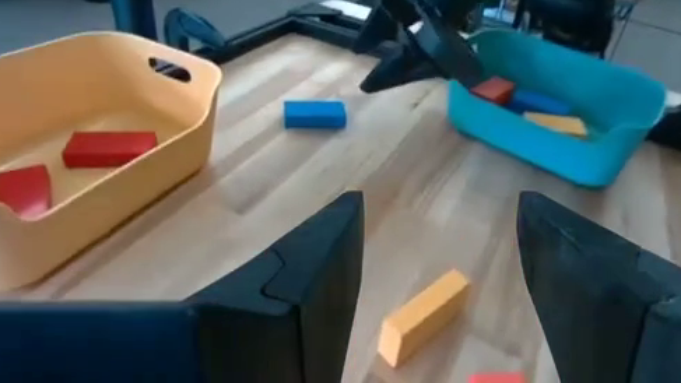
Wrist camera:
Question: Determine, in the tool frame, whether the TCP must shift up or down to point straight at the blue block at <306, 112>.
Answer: down

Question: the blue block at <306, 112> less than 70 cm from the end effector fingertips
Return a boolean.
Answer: true

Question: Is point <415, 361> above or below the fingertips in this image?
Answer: below

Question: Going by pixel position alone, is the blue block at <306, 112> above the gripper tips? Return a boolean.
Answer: true

